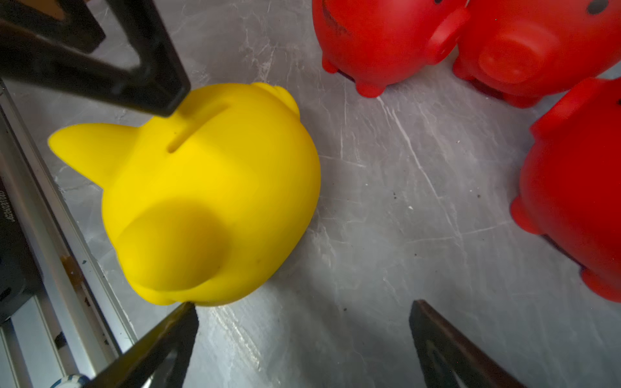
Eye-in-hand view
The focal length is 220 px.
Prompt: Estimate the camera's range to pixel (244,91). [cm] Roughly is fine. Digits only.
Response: 10

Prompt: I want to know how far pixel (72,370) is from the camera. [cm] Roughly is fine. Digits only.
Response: 16

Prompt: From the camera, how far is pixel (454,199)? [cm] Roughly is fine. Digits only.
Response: 17

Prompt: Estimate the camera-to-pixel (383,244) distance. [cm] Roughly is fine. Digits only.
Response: 16

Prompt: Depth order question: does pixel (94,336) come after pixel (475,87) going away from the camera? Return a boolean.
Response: False

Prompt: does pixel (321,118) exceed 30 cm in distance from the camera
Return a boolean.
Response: False

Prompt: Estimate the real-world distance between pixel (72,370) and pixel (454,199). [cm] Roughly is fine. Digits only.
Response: 30

